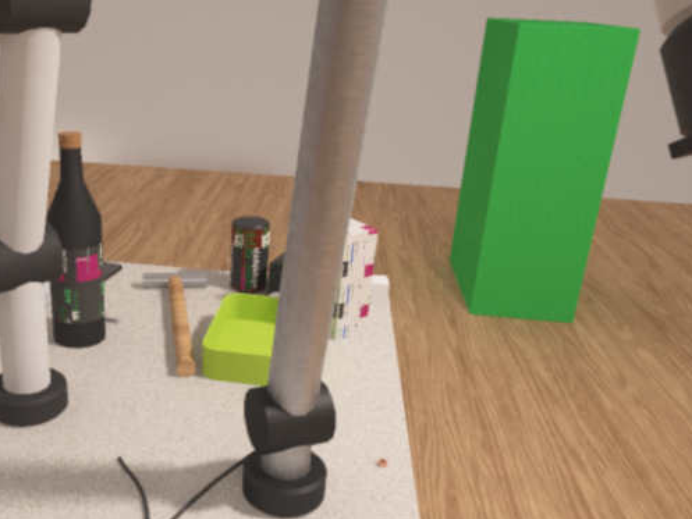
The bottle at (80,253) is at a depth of 95 cm.
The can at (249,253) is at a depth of 122 cm.
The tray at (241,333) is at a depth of 109 cm.
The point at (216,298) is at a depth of 121 cm.
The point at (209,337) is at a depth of 99 cm.
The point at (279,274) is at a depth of 121 cm.
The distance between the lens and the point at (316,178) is 58 cm.
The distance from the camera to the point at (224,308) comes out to 111 cm.
